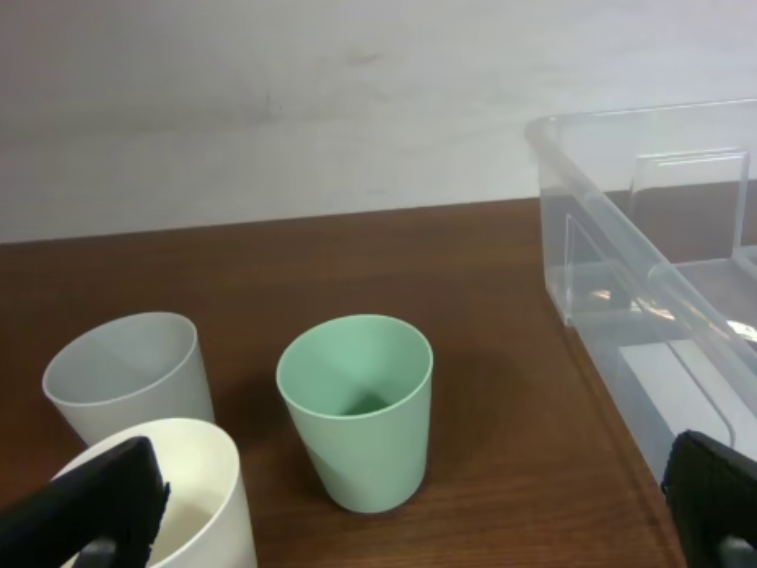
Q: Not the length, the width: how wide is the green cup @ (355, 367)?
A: 6.4cm
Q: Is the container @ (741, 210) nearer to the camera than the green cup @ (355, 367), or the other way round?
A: The green cup
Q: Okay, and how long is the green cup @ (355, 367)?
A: 10.1cm
